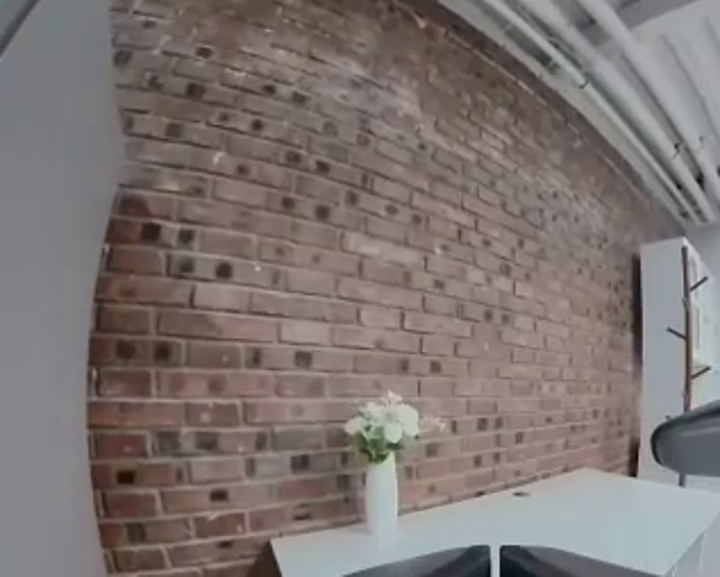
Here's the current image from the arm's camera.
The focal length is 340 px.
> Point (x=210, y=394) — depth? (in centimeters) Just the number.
70.7
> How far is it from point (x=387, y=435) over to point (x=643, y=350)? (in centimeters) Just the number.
157.7
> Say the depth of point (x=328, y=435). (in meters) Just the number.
0.773
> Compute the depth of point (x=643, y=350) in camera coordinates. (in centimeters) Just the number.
135.5
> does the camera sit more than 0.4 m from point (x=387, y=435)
Yes.
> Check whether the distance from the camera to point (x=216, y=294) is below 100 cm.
Yes.
